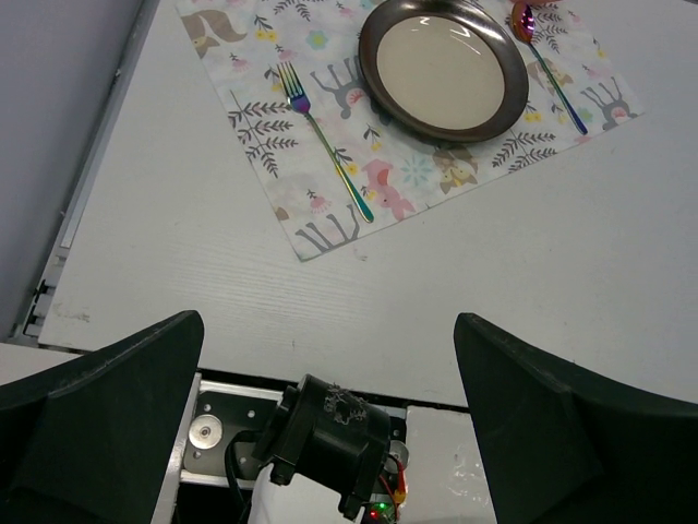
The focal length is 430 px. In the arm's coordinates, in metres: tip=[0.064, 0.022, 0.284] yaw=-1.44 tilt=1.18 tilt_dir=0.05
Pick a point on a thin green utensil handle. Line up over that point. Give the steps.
Thin green utensil handle: pixel (354, 193)
Where the gripper would land: (283, 366)
Error right in the image ≈ 0.071 m
Error up in the image ≈ 0.190 m
Image right, in the arm's axes = (cos(yaw), sin(yaw)) = (cos(-1.44), sin(-1.44)) = (0.130, -0.991)
Image up, in the arm's axes = (-sin(yaw), cos(yaw)) = (0.991, 0.130)
Move = error right × image right + error up × image up = 0.071 × (0.130, -0.991) + 0.190 × (0.991, 0.130) = (0.198, -0.046) m
Goal = tip + move = (0.064, 0.022) + (0.198, -0.046) = (0.262, -0.024) m
Distance to move = √(0.198² + (-0.046)²) = 0.203 m
Already lined up (within 0.02 m)? 0.203 ≥ 0.02, so no
